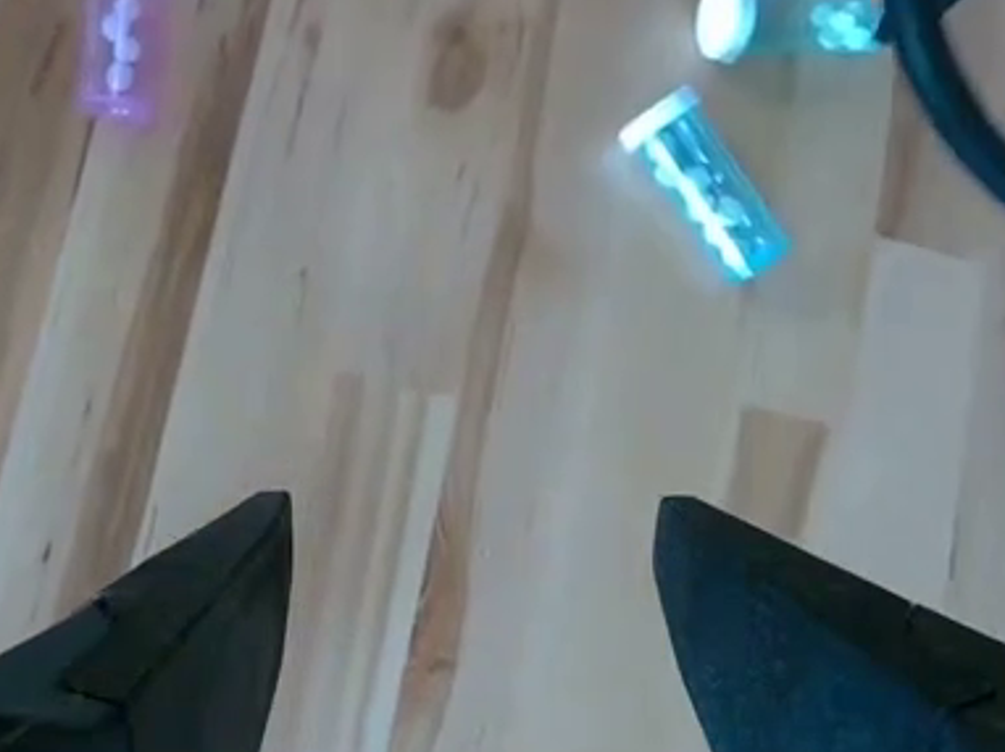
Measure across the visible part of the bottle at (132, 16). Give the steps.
Real size ≈ 2.6 cm
Endpoints: (86, 16), (168, 17)
Size in the image = √((168 − 86)² + (17 − 16)²) = 82 px
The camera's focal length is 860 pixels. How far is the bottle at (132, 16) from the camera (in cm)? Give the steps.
Depth = focal length × real size ÷ size in the image = 860 × 2.6 ÷ 82 = 27.3 cm
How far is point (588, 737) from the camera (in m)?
0.267
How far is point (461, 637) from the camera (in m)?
0.265
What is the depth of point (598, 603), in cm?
27.2
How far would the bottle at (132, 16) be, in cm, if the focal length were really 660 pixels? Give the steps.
Depth = focal length × real size ÷ size in the image = 660 × 2.6 ÷ 82 = 20.9 cm
